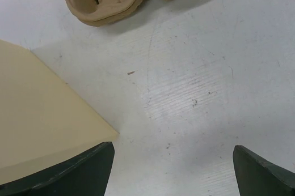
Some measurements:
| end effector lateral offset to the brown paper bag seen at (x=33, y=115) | left: 14.5cm |
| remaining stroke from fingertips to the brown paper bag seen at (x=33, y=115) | 6.5cm |
